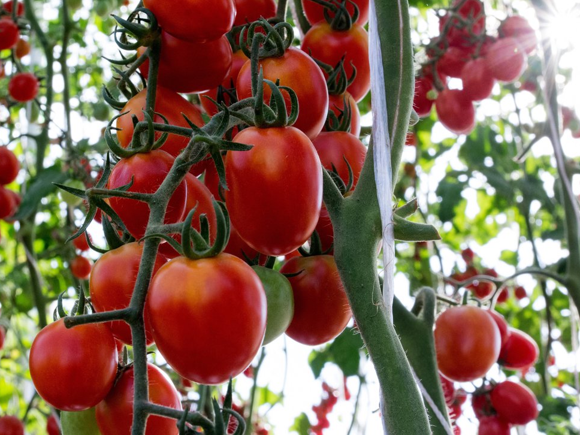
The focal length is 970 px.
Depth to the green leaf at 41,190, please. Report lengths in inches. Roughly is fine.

about 31 in

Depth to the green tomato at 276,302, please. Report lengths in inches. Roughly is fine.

about 13 in

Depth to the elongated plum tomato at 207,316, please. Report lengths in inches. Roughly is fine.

about 12 in

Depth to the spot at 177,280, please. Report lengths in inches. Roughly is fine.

about 12 in

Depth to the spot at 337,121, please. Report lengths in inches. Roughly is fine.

about 15 in

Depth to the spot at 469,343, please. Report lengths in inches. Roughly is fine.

about 20 in

